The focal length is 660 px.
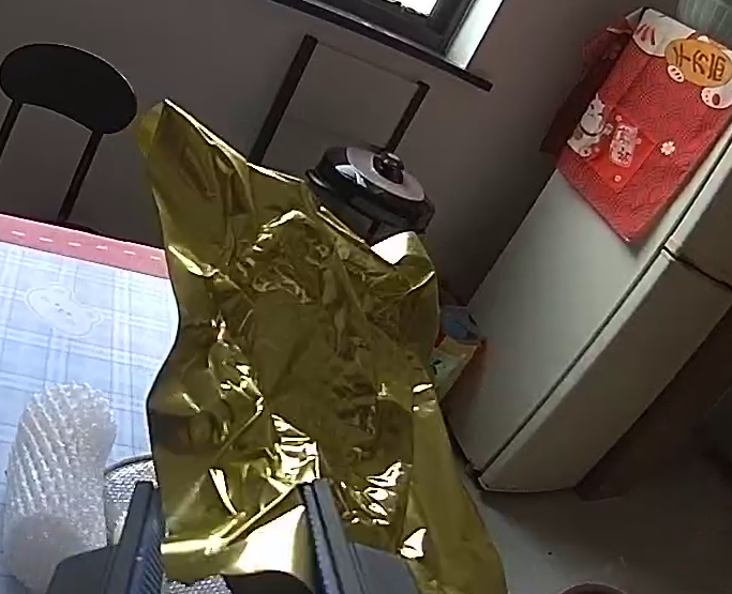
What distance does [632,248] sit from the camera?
1551 millimetres

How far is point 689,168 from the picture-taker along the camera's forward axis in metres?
1.432

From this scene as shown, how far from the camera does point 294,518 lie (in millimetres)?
112

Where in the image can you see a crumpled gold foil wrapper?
[294, 351]

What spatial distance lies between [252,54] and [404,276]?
135.1cm

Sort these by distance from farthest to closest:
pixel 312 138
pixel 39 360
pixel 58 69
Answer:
pixel 312 138 > pixel 58 69 > pixel 39 360

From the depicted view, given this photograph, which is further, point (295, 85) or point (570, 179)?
point (570, 179)

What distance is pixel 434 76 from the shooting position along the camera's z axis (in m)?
1.616

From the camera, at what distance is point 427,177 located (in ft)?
5.944

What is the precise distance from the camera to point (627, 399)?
5.926ft

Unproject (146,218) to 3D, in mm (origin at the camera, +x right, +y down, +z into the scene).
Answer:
(-527, -195, 1533)

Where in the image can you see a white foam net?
[58, 480]

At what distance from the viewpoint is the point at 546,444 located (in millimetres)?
1780

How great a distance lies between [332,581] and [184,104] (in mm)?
1437

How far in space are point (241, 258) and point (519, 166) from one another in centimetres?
187.4

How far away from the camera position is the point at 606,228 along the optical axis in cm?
162.1

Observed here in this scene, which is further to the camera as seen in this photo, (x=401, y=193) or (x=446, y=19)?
(x=446, y=19)

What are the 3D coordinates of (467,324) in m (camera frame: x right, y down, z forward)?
(0.298, 0.078, 1.909)

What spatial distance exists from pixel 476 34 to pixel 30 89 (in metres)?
1.136
